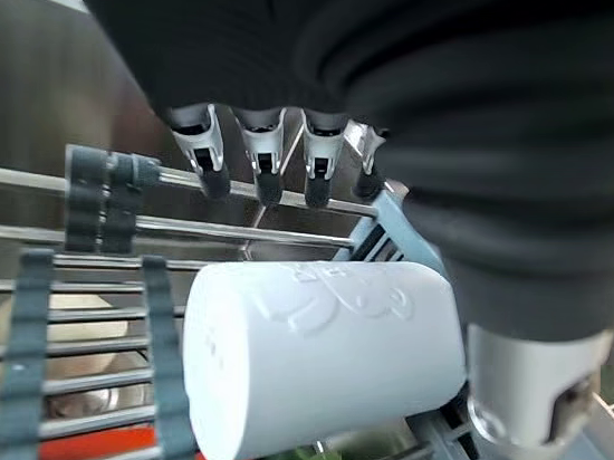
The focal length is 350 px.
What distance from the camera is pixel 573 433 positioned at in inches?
2.23

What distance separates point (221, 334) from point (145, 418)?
0.063 meters

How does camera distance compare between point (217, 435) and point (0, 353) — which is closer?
point (217, 435)

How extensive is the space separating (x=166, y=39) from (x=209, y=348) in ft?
0.333

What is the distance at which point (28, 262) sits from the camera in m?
0.180

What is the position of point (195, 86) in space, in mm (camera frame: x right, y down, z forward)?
(-25, -32, 82)

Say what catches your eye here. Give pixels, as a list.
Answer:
- white cup (315, 353)
- grey-slatted rack (114, 264)

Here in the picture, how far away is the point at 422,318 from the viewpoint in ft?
0.471

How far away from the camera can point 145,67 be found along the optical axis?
0.251 ft

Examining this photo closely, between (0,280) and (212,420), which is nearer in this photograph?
(212,420)

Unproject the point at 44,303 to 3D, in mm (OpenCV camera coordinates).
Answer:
(-123, 35, 168)

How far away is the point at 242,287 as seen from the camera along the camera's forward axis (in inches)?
4.75

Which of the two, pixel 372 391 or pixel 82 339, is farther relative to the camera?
pixel 82 339

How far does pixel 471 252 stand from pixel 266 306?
0.260 ft

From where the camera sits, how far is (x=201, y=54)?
0.072 m

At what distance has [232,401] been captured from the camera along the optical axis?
0.109 metres

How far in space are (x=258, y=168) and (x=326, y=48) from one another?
112mm

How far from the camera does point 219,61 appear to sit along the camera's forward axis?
0.073 metres
